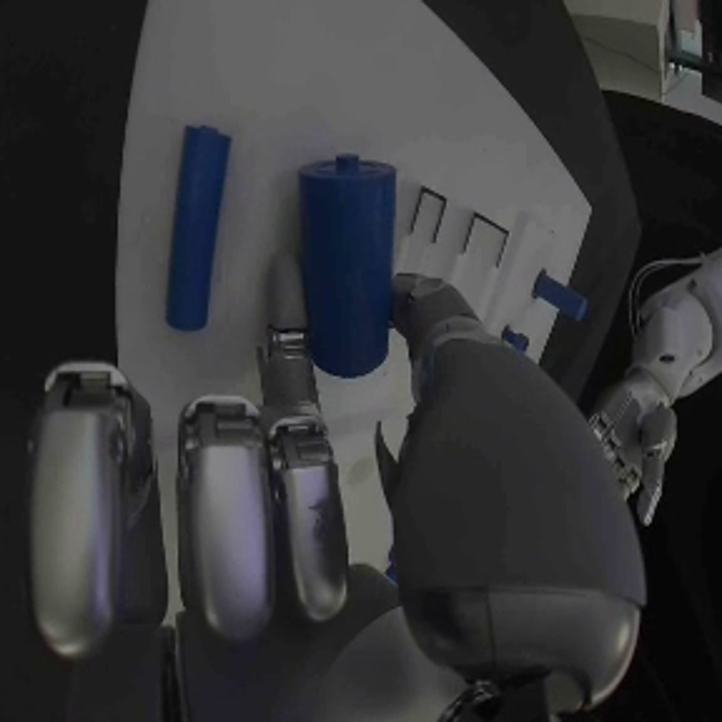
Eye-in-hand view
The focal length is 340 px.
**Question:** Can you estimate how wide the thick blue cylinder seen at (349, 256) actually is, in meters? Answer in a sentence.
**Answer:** The width of the thick blue cylinder seen at (349, 256) is 0.033 meters.

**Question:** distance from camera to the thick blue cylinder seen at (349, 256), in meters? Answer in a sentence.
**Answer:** Seen from the camera, the thick blue cylinder seen at (349, 256) lies at a depth of 0.109 meters.

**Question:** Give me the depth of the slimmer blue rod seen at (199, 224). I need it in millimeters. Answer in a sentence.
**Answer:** The distance from the camera to the slimmer blue rod seen at (199, 224) is 92 millimeters.

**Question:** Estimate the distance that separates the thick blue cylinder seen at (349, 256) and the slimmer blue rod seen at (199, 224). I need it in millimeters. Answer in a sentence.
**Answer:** The Euclidean distance from the thick blue cylinder seen at (349, 256) to the slimmer blue rod seen at (199, 224) measures 49 millimeters.

